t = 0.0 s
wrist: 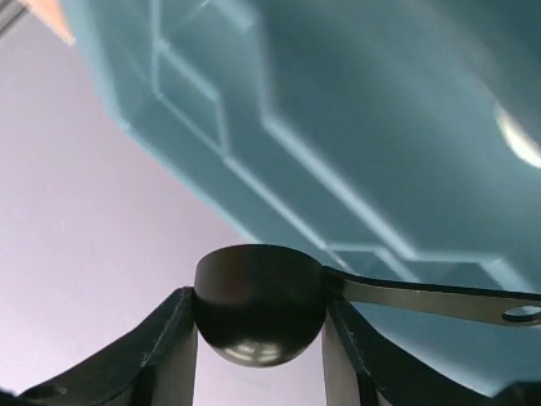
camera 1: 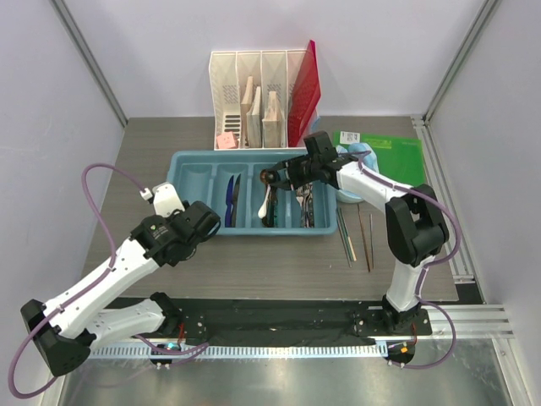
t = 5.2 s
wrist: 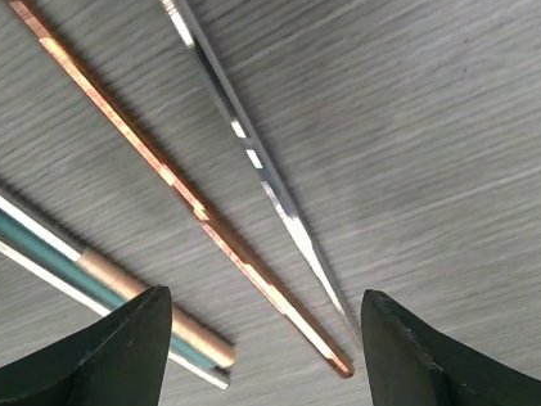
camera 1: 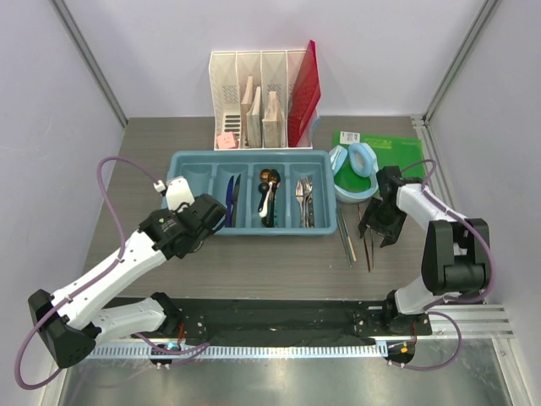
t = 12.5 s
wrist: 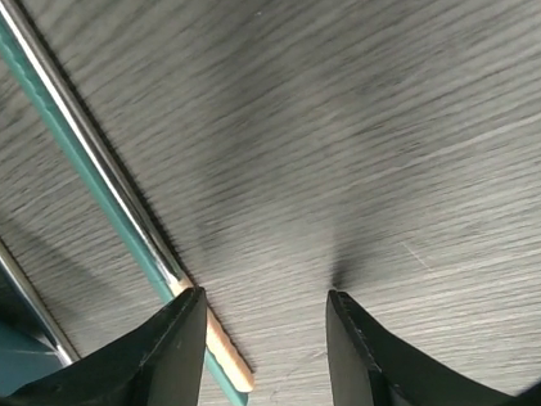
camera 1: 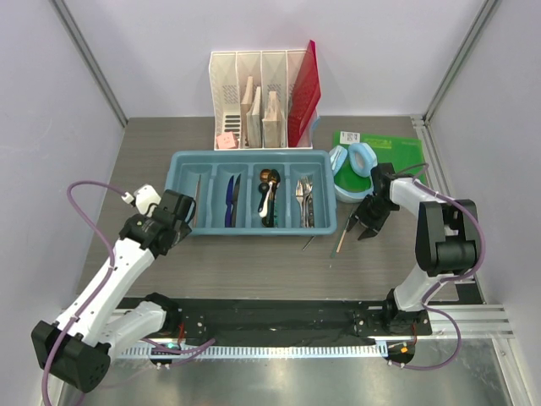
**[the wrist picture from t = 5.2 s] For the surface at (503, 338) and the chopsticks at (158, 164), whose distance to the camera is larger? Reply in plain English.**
It's the surface at (503, 338).

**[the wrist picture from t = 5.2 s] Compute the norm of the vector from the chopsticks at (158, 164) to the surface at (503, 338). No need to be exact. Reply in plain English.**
Looks like 6 inches.

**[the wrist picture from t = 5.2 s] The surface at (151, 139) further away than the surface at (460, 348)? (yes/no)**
Yes.

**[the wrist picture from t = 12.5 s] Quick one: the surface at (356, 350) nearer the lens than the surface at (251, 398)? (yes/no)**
Yes.

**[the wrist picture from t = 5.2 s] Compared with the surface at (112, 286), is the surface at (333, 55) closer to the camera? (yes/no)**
Yes.

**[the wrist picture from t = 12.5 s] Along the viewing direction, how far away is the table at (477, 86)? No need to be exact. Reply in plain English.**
I'd estimate 4 inches.

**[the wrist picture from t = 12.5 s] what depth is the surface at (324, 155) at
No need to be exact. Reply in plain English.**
Somewhere near 4 inches.

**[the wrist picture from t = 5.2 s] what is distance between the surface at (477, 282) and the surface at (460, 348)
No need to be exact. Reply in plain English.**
It comes to 4 inches.

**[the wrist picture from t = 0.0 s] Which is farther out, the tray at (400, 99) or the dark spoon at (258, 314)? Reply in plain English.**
I think the tray.

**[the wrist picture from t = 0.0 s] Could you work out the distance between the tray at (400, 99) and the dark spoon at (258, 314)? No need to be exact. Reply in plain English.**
Somewhere around 5 inches.

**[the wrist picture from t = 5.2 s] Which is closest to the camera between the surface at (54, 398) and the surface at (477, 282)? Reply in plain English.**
The surface at (54, 398) is nearer the lens.

